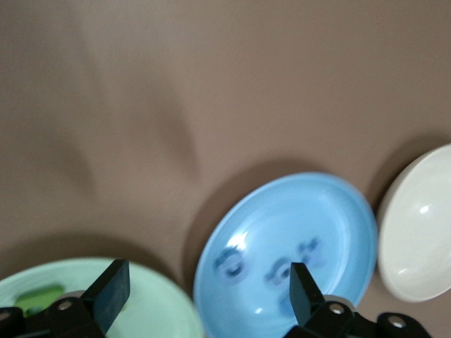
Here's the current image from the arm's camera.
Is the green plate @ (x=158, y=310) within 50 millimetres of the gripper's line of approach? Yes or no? no
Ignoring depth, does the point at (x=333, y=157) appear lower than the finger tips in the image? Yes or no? no
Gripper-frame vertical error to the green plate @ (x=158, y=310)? 66 millimetres down
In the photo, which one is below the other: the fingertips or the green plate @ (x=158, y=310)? the green plate @ (x=158, y=310)
